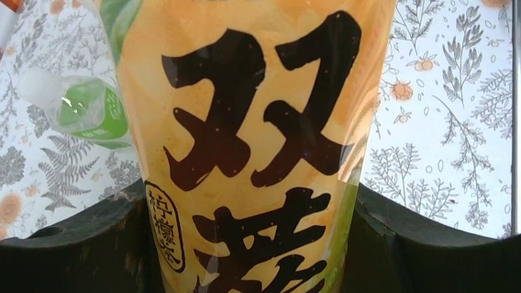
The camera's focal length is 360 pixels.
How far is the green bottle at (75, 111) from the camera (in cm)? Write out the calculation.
True size ≈ 6.0 cm
Opposite edges: (68, 133), (88, 77)
Apparent size = √((88 − 68)² + (133 − 77)²) = 59 px
Depth = focal length × true size / apparent size = 360 × 6.0 / 59 = 36.6 cm
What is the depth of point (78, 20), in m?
0.552
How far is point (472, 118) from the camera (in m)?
0.347
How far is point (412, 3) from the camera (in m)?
0.401
